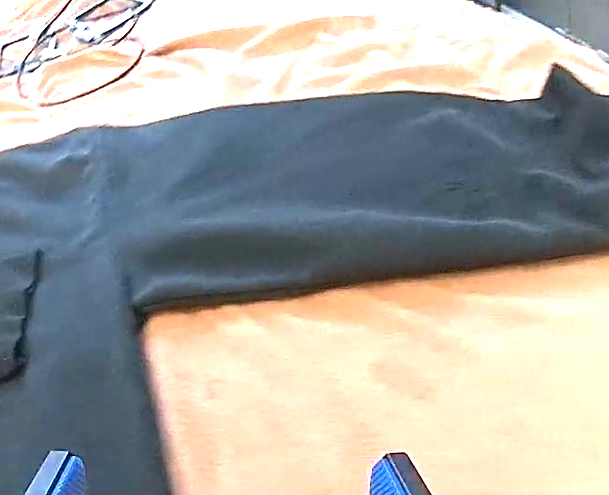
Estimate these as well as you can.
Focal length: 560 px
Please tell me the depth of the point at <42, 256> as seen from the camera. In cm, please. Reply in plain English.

In this image, the depth of the point at <42, 256> is roughly 36 centimeters.

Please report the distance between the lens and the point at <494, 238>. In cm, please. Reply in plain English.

The depth of the point at <494, 238> is 31 centimeters.

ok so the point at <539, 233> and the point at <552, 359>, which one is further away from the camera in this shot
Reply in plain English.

Depth comparison of the point at <539, 233> and the point at <552, 359>: the farther is the point at <539, 233>.

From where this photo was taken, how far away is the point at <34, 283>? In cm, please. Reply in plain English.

The camera depth at the point at <34, 283> is 34 centimeters.

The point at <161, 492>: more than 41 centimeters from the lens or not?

no

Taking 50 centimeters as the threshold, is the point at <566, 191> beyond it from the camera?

no

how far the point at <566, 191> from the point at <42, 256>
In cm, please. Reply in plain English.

In the real scene, the point at <566, 191> and the point at <42, 256> are separated by 35 centimeters, point to point.

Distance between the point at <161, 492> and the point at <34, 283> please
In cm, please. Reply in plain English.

distance from the point at <161, 492> to the point at <34, 283> is roughly 18 centimeters

